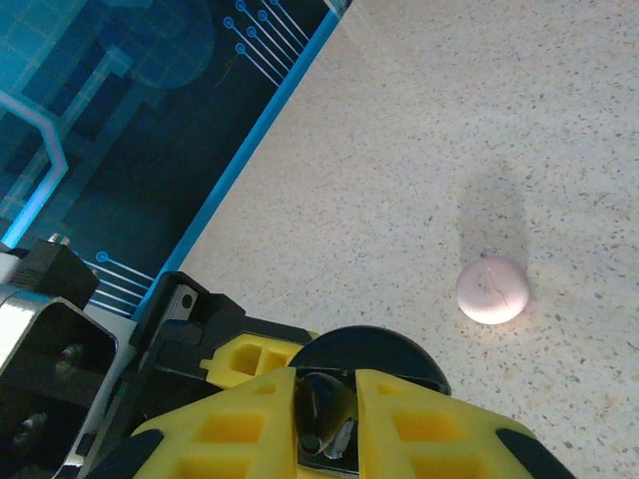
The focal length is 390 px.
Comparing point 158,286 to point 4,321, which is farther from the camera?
point 158,286

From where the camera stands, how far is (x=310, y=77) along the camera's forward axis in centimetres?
65.9

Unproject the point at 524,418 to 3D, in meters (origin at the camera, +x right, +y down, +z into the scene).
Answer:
(0.124, 0.107, 0.236)

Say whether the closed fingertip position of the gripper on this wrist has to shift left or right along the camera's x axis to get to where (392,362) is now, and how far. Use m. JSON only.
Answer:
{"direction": "right", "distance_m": 0.018}

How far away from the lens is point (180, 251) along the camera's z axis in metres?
0.704

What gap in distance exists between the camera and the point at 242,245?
21.34 inches

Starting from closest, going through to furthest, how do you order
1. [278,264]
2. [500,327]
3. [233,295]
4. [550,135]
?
[500,327], [550,135], [278,264], [233,295]

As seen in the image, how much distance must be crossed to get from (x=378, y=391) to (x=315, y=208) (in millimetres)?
405

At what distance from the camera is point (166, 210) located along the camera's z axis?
688 millimetres

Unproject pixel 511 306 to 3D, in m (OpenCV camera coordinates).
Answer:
(0.126, 0.042, 0.256)

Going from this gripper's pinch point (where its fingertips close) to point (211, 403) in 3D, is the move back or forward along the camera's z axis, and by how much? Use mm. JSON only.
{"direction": "back", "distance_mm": 21}

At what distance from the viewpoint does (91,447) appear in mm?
131

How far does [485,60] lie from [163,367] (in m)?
0.422

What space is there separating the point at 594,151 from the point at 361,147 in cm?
24.5

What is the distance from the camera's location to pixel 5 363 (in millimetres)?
84

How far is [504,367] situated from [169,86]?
0.634 metres

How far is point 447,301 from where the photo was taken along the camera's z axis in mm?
305

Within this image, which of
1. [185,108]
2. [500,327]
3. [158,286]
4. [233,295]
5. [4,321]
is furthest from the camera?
[185,108]

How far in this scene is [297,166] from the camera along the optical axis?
548 mm

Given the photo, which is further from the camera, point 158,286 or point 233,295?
point 233,295

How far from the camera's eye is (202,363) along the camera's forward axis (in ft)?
0.447

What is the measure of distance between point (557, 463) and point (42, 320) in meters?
0.106

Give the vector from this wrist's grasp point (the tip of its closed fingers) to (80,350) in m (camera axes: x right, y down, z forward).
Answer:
(-0.068, -0.005, 0.014)

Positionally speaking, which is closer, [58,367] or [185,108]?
[58,367]

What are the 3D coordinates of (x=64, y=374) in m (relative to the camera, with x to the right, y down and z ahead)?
(-0.068, 0.035, 0.102)

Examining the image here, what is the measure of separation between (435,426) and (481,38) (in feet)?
1.523

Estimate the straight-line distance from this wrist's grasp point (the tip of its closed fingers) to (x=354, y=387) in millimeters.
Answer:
10
